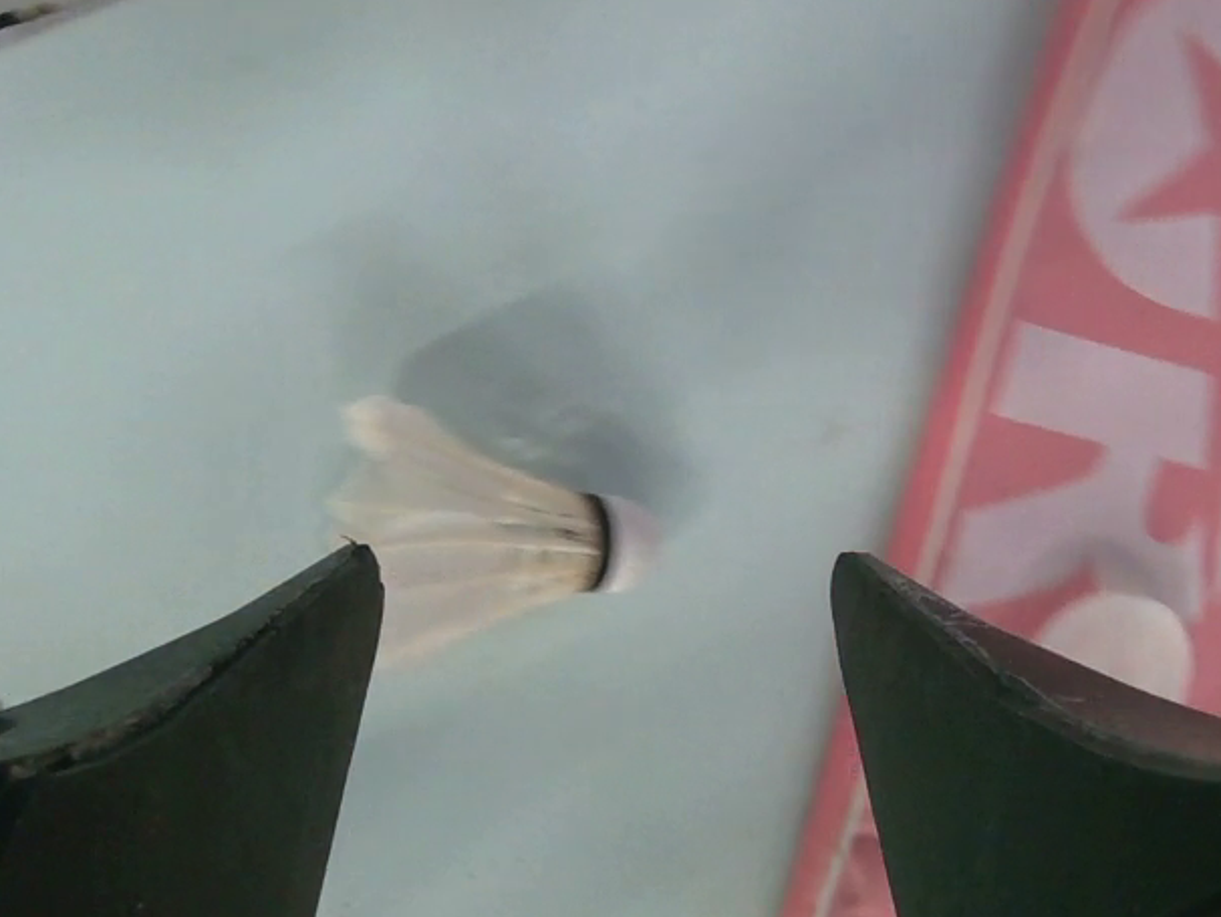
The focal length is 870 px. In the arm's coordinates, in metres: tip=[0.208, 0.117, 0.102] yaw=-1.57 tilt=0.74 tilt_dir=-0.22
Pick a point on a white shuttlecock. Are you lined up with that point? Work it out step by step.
White shuttlecock: pixel (490, 541)
Going straight down, the gripper lands at: (549, 499)
Gap right in the image: about -0.014 m
Gap up in the image: about -0.012 m
Image right, in the arm's axes = (cos(yaw), sin(yaw)) = (cos(-1.57), sin(-1.57)) = (0.001, -1.000)
Image up, in the arm's axes = (-sin(yaw), cos(yaw)) = (1.000, 0.001)
Move = gap right * image right + gap up * image up = -0.014 * (0.001, -1.000) + (-0.012) * (1.000, 0.001) = (-0.012, 0.014) m
Target = tip + move = (0.208, 0.117) + (-0.012, 0.014) = (0.196, 0.131) m
Distance to move = sqrt((-0.012)^2 + 0.014^2) = 0.018 m
Lined up (within 0.02 m)? 0.018 < 0.02, so yes
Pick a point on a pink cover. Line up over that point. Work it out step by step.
Pink cover: pixel (1191, 450)
Going straight down, the gripper lands at: (549, 499)
Gap right in the image: about 0.195 m
Gap up in the image: about 0.006 m
Image right, in the arm's axes = (cos(yaw), sin(yaw)) = (cos(-1.57), sin(-1.57)) = (0.001, -1.000)
Image up, in the arm's axes = (-sin(yaw), cos(yaw)) = (1.000, 0.001)
Move = gap right * image right + gap up * image up = 0.195 * (0.001, -1.000) + 0.006 * (1.000, 0.001) = (0.006, -0.195) m
Target = tip + move = (0.208, 0.117) + (0.006, -0.195) = (0.214, -0.078) m
Distance to move = sqrt(0.006^2 + (-0.195)^2) = 0.195 m
Lined up before the move (within 0.02 m)? 0.195 >= 0.02, so no
